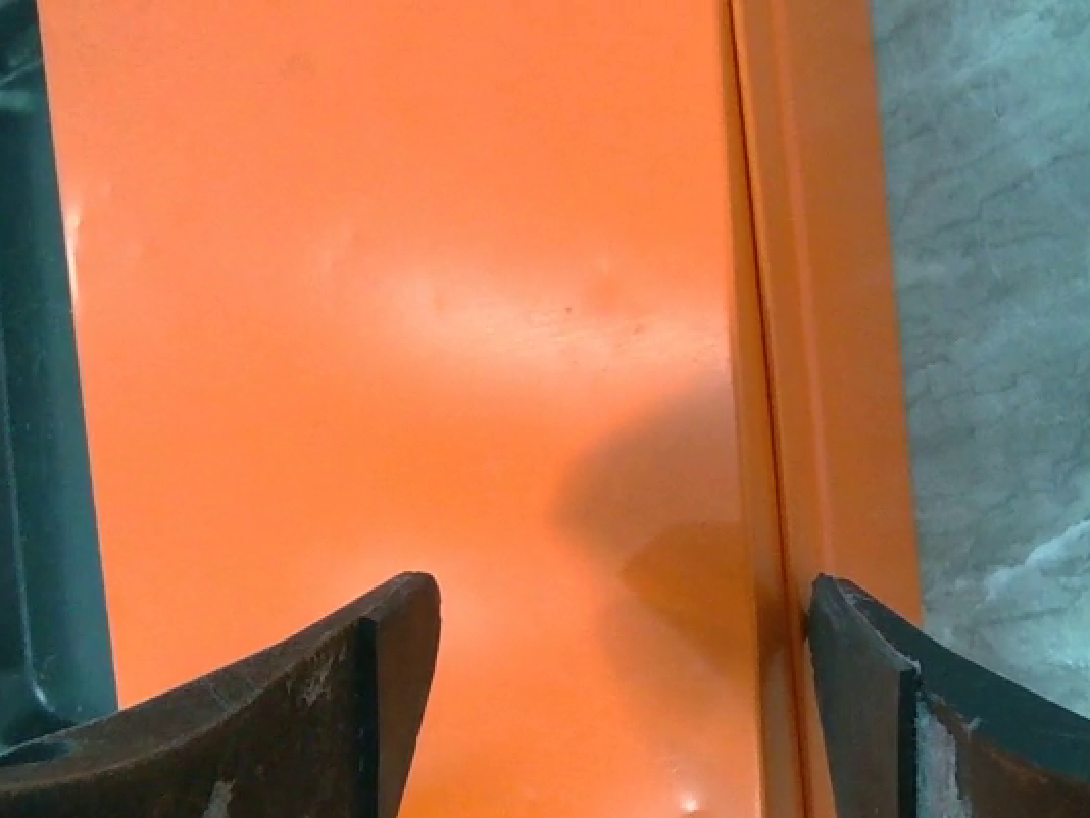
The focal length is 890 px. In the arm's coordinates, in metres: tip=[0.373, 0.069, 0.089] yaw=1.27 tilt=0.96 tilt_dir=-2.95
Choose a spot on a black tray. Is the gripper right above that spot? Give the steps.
Black tray: at (37, 637)
Where the gripper would land: (660, 586)
Gap right in the image ≈ -0.429 m
Gap up in the image ≈ -0.079 m
Image right, in the arm's axes = (cos(yaw), sin(yaw)) = (cos(1.27), sin(1.27)) = (0.296, 0.955)
Image up, in the arm's axes = (-sin(yaw), cos(yaw)) = (-0.955, 0.296)
Move = gap right * image right + gap up * image up = -0.429 * (0.296, 0.955) + (-0.079) * (-0.955, 0.296) = (-0.052, -0.433) m
New position = tip + move = (0.373, 0.069) + (-0.052, -0.433) = (0.321, -0.364) m
Distance to move = sqrt((-0.052)^2 + (-0.433)^2) = 0.436 m
Lined up (within 0.02 m)? 0.436 >= 0.02, so no
